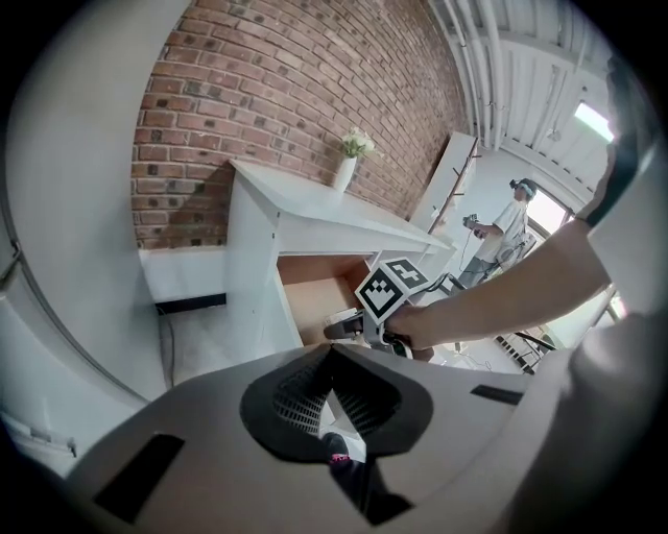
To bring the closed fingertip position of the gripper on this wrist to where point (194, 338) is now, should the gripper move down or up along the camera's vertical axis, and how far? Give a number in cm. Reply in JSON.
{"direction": "down", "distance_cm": 29.1}

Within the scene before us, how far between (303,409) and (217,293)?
94.8 cm

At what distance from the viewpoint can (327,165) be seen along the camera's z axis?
0.766m

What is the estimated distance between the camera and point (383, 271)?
0.521 ft

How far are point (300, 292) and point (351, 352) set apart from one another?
322 millimetres

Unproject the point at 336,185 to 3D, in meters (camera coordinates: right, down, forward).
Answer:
(0.021, -0.459, 0.801)

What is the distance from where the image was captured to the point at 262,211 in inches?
9.90

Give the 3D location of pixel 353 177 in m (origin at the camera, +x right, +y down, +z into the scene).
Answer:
(0.132, -0.591, 0.933)

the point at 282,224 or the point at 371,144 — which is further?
the point at 371,144

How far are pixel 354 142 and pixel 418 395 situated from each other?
0.870m

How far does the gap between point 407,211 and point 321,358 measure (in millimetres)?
1976

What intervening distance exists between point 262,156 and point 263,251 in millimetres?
562

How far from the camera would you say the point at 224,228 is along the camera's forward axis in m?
0.645

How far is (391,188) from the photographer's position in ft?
4.100

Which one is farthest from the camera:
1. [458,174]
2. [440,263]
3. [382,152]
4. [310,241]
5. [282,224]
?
[440,263]

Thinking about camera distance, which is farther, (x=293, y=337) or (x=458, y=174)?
(x=458, y=174)

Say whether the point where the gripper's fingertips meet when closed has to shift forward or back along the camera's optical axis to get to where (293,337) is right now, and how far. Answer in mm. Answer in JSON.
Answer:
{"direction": "forward", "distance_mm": 117}

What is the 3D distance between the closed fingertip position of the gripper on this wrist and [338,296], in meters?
0.362

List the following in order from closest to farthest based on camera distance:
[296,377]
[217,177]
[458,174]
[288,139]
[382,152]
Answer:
[296,377] < [217,177] < [288,139] < [382,152] < [458,174]

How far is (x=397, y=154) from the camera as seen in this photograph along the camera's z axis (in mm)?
1026

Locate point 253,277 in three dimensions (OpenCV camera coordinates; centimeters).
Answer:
(-17.2, 1.8, 32.1)

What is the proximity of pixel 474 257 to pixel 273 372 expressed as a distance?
3.256 metres

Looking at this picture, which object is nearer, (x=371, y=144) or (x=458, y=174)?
(x=371, y=144)

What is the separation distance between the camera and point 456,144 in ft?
3.886

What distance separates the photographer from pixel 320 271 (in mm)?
415

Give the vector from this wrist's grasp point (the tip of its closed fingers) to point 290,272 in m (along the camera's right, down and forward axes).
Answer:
(-0.102, -0.046, 0.236)

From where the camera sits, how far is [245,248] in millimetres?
358
